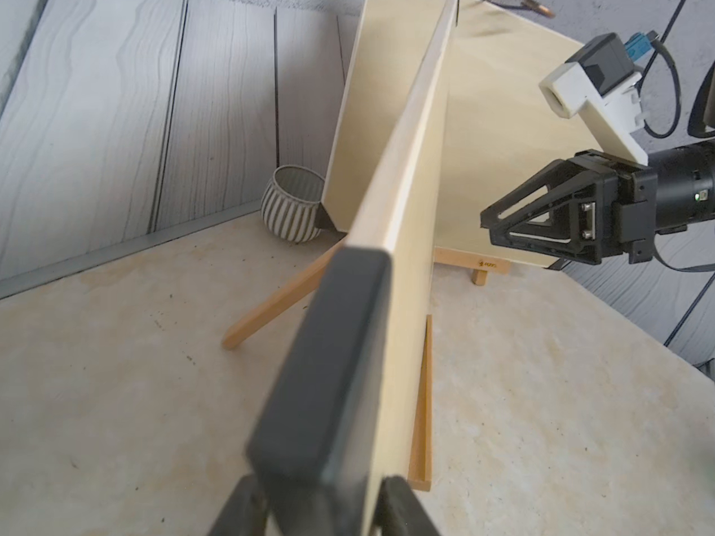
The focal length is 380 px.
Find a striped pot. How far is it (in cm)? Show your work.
Pixel: (289, 210)
Edge pixels: (261, 202), (320, 205)
Size in pixels = √((320 − 261)² + (205 − 202)²) = 59 px
Actual size ≈ 8.3 cm
Depth = focal length × actual size ÷ size in pixels = 380 × 8.3 ÷ 59 = 53.5 cm
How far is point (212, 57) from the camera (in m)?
0.427
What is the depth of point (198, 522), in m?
0.289
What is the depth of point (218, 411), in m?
0.352
